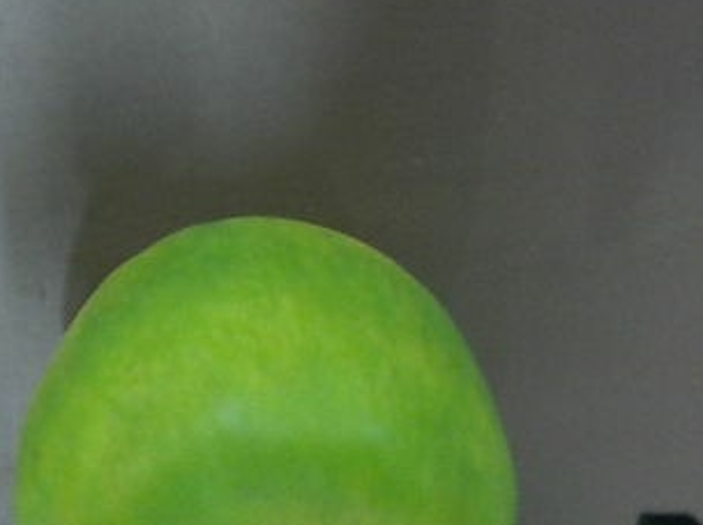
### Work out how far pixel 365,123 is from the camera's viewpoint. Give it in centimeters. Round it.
20 cm.

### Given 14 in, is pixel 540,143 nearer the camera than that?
Yes.

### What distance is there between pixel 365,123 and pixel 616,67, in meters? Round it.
0.05 m.

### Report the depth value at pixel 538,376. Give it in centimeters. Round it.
22 cm.

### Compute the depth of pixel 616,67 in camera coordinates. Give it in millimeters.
201 mm.

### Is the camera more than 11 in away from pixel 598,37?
No.

